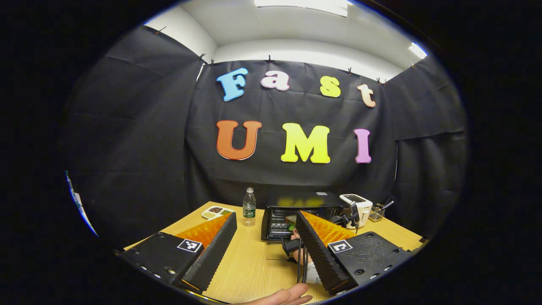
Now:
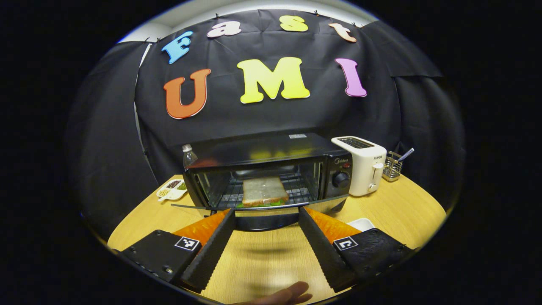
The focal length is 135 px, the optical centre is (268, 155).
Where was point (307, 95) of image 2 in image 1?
[328, 161]
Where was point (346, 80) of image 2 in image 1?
[358, 149]
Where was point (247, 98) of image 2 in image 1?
[285, 157]
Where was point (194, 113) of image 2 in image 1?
[242, 158]
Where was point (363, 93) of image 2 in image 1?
[368, 160]
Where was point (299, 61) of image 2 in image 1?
[327, 130]
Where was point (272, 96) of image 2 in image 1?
[304, 159]
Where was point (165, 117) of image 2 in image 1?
[214, 153]
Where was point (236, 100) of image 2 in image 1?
[277, 157]
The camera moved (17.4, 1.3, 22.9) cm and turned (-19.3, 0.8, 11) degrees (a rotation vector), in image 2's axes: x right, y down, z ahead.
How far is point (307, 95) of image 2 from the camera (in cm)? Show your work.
Match in image 1: (328, 161)
Lens distortion: too large to triangulate
Depth by eye ≈ 56.7 cm
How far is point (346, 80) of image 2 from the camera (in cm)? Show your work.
Match in image 1: (358, 149)
Lens distortion: too large to triangulate
Depth by eye ≈ 51.5 cm
